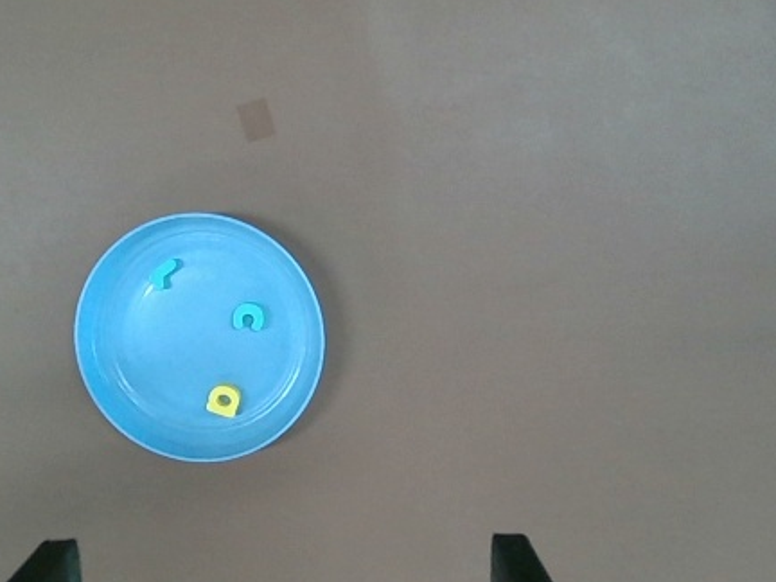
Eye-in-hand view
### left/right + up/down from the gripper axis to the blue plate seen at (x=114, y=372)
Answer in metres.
Left 0.169 metres and down 0.040 metres.

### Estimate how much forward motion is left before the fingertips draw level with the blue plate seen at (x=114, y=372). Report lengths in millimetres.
397 millimetres.

